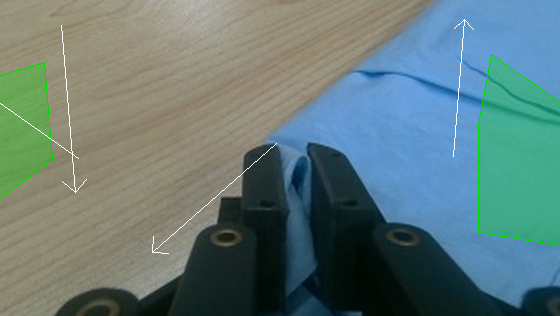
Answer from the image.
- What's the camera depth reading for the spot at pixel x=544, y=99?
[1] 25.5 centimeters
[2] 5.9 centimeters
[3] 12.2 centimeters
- [3] 12.2 centimeters
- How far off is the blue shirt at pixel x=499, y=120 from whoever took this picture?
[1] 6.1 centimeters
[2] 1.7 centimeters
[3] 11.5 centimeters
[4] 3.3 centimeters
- [3] 11.5 centimeters
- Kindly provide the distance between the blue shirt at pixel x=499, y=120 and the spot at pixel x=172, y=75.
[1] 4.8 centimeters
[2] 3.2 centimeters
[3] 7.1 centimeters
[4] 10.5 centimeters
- [4] 10.5 centimeters
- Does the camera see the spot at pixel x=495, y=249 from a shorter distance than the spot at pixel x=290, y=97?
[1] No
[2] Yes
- [2] Yes
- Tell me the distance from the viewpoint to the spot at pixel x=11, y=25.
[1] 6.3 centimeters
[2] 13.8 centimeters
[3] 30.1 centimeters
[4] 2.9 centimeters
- [2] 13.8 centimeters
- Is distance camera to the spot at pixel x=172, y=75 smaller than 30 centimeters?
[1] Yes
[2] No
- [1] Yes
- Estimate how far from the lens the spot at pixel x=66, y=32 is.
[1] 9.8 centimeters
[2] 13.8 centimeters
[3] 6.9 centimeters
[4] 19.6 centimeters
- [2] 13.8 centimeters
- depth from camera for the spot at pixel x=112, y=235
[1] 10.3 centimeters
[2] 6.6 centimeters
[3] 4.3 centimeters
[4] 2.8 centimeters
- [1] 10.3 centimeters
